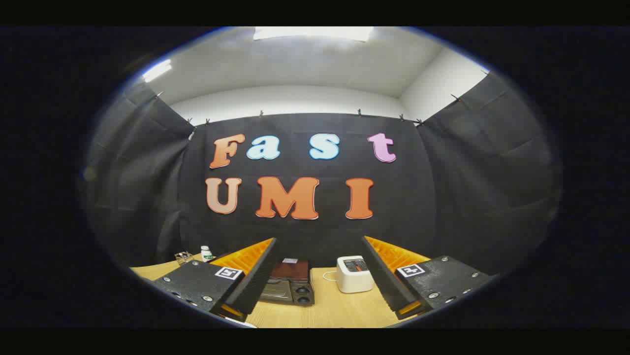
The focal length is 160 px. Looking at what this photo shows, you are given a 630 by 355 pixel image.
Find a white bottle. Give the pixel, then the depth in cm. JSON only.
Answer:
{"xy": [206, 253], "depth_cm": 57.4}

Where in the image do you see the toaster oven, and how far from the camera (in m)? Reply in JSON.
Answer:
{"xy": [289, 287], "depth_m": 0.400}

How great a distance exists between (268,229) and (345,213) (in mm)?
458

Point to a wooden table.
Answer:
(344, 308)

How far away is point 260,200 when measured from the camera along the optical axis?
91.5 cm

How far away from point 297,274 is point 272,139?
930mm

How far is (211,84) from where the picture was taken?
1594 mm

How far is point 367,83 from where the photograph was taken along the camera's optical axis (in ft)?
6.479

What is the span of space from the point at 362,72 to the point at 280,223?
98.37 inches

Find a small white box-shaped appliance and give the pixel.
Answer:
(353, 274)

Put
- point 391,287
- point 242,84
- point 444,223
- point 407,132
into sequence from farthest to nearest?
point 242,84 > point 407,132 > point 444,223 > point 391,287

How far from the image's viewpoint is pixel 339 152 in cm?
100.2

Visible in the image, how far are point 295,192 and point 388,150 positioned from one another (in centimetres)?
70.1

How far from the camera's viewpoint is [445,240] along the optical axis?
756 mm

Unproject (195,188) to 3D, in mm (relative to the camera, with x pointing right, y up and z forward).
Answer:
(-893, -33, 915)

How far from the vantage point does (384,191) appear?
0.944 meters

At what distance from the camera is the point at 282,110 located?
1.792m

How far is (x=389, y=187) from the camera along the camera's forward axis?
0.951m

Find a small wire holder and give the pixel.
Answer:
[183, 257]

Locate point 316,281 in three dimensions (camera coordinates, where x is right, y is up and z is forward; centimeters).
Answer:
(-1.0, -49.2, 58.6)

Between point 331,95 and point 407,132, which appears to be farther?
point 331,95
